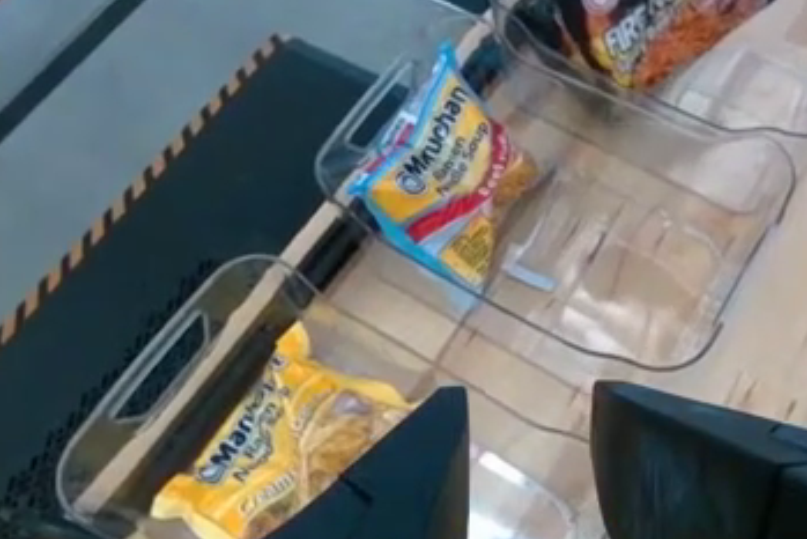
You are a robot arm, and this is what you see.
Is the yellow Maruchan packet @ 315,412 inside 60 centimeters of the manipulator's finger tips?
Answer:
Yes
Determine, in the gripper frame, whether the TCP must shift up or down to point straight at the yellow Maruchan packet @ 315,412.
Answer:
Down
